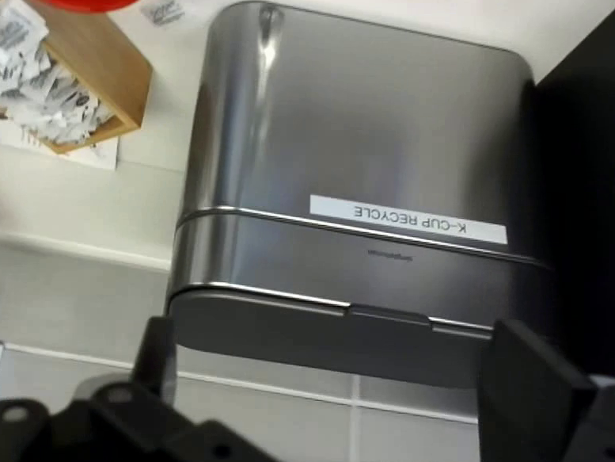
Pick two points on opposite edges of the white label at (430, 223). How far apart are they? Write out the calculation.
Physical span ≈ 11.9 cm
Opposite edges: (310, 204), (506, 235)
Span in the image = √((506 - 310)² + (235 - 204)²) = 198 px
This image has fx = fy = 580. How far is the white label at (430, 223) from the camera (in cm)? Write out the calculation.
Distance from the camera = focal length · physical span / span in the image = 580 · 11.9 / 198 = 34.9 cm
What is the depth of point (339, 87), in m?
0.371
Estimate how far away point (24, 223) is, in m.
0.553
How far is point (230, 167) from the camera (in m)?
0.340
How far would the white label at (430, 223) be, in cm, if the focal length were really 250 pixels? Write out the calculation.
Distance from the camera = focal length · physical span / span in the image = 250 · 11.9 / 198 = 15.0 cm
